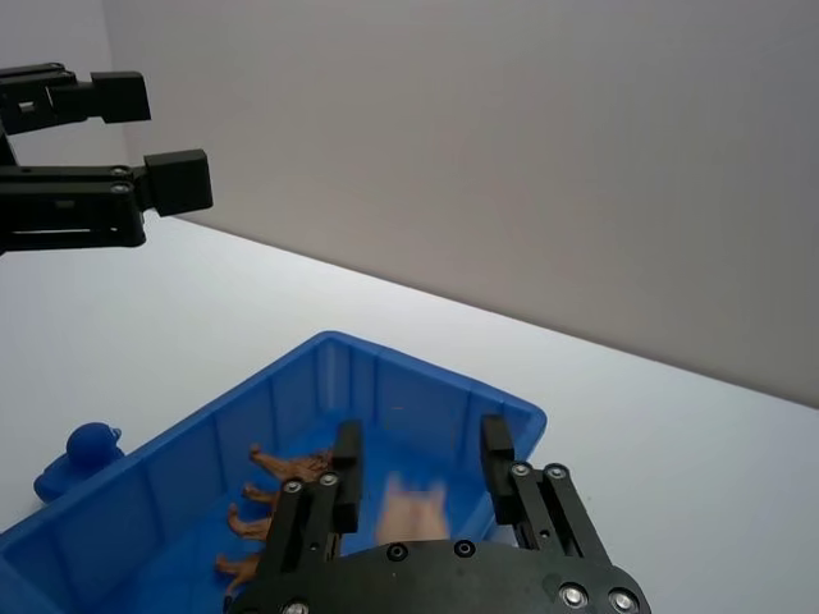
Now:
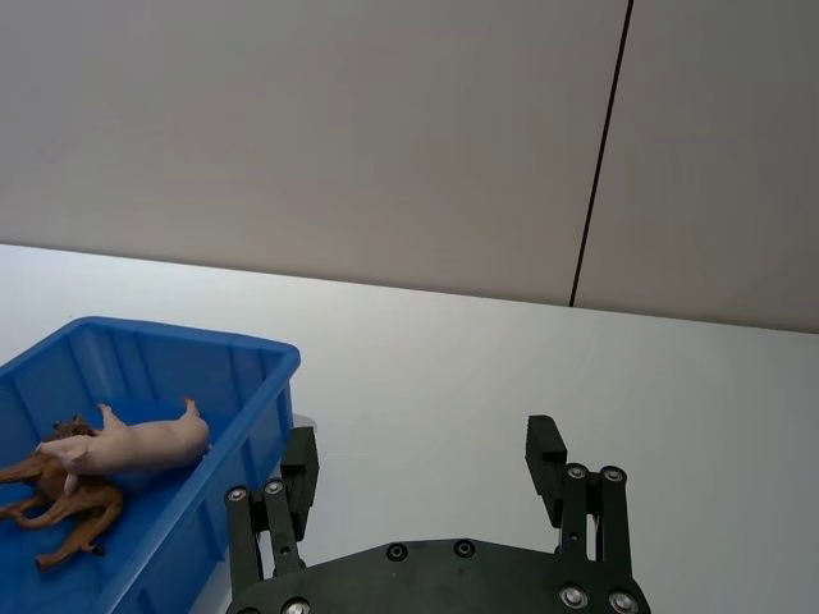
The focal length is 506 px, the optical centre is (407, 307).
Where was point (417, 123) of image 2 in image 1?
[685, 179]
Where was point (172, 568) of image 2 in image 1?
out of view
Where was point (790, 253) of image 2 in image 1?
out of view
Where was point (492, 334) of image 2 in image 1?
[735, 430]
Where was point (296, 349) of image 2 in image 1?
[543, 413]
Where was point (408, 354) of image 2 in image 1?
[634, 433]
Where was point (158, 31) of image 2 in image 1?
[425, 63]
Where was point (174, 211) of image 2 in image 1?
[397, 233]
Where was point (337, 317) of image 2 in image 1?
[550, 372]
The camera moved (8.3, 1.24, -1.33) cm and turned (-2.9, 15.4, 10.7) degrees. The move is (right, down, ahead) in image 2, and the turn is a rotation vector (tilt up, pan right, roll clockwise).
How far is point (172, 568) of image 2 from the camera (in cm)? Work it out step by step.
Match in image 1: out of view, so can't triangulate
Depth ≈ 23.4 cm
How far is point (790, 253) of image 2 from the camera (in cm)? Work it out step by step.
Match in image 1: out of view, so can't triangulate
Depth ≈ 47.4 cm
